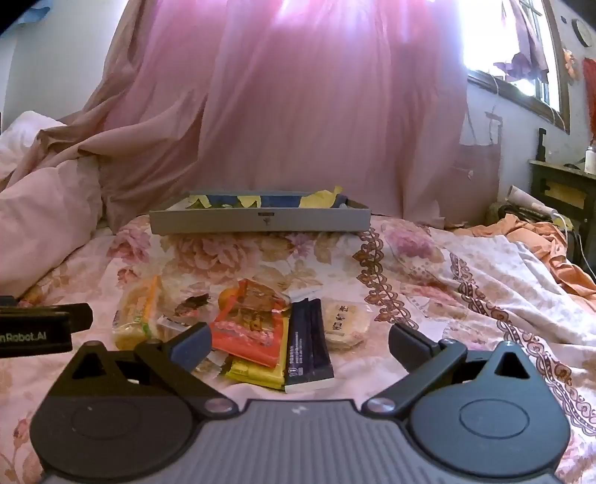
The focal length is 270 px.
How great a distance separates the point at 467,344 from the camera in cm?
28.4

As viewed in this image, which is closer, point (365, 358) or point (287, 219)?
point (365, 358)

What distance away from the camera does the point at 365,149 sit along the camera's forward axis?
0.686 meters

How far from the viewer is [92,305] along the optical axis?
298 millimetres

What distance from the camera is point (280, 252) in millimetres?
431

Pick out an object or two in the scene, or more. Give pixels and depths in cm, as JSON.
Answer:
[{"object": "yellow wrapper", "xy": [253, 374], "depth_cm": 23.0}, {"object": "bedspread", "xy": [428, 282], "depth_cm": 42.0}, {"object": "dark navy packet", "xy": [307, 344], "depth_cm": 26.8}, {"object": "pale cream round biscuit", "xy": [344, 322], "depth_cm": 30.4}, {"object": "tray", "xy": [260, 221], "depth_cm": 39.6}, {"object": "orange-red packet", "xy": [251, 324], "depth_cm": 27.6}]

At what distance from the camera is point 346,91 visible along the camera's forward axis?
0.595 meters

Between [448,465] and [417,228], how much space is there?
522mm

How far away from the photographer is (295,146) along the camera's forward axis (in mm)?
644

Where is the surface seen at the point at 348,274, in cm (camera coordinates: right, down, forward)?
(7.7, 2.5, 43.5)

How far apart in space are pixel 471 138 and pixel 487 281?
25.30 inches

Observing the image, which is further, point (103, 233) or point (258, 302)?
point (103, 233)

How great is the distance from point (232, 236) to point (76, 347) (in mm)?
288

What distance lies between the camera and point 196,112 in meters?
0.540

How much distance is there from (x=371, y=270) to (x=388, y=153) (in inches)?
17.92

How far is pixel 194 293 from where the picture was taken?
0.371m

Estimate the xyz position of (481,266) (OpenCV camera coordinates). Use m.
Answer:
(0.367, 0.015, 0.472)

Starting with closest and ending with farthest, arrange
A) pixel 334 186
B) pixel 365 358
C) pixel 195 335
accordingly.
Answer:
pixel 195 335 < pixel 365 358 < pixel 334 186
